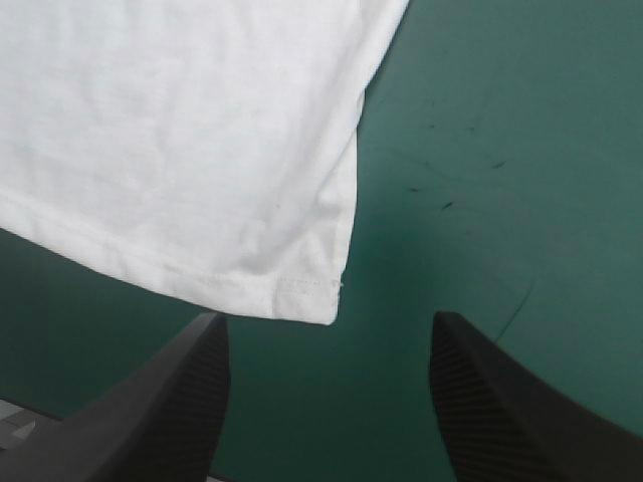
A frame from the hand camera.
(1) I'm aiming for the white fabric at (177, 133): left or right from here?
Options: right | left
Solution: left
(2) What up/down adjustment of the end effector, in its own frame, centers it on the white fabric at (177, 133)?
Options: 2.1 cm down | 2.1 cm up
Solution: 2.1 cm up
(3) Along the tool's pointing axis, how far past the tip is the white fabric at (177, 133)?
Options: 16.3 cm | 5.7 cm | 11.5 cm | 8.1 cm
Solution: 16.3 cm
